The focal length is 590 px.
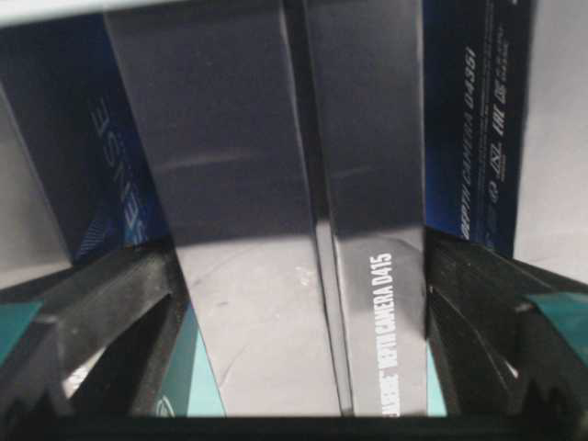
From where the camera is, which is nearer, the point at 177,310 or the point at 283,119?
the point at 283,119

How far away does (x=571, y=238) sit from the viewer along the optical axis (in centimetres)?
13.1

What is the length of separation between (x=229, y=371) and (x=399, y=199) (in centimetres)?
6.0

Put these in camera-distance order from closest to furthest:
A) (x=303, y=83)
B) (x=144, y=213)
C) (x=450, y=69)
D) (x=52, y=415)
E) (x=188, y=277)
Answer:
1. (x=52, y=415)
2. (x=303, y=83)
3. (x=188, y=277)
4. (x=450, y=69)
5. (x=144, y=213)

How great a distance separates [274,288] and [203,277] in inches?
0.64

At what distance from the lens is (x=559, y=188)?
0.124 meters

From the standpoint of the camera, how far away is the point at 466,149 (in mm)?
156

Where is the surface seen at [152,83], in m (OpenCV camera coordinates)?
(-0.024, -0.025, 0.108)

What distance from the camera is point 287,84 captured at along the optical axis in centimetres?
10.9

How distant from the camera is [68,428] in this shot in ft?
0.298

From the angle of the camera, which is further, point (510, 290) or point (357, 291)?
point (357, 291)

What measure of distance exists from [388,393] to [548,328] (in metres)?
0.070

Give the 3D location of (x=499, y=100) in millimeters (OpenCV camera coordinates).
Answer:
(47, -25, 127)

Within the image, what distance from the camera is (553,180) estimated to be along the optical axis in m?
0.123

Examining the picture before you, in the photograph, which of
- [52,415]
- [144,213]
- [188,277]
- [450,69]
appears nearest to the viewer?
[52,415]

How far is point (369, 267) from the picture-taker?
131 millimetres

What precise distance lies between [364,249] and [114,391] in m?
0.063

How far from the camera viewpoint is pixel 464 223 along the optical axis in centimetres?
16.7

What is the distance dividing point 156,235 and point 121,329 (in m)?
0.080

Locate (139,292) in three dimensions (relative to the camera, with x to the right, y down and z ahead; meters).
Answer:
(-0.030, 0.016, 0.121)

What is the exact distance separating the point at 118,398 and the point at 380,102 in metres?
0.083

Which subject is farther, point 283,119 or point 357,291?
point 357,291

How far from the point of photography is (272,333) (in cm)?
13.9
